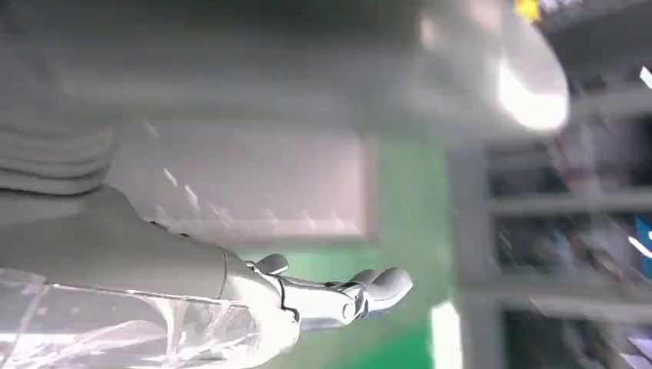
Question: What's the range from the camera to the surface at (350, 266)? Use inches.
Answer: Its depth is about 16.9 in.

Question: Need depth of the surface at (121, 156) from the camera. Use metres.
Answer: The surface at (121, 156) sits about 0.201 m away.

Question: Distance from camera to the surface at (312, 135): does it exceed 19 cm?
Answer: yes

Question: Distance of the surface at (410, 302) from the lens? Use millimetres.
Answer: The surface at (410, 302) sits about 576 mm away.

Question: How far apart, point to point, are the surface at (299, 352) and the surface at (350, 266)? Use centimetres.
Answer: That's roughly 13.0 cm.

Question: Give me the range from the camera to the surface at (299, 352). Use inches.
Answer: 13.0 in.

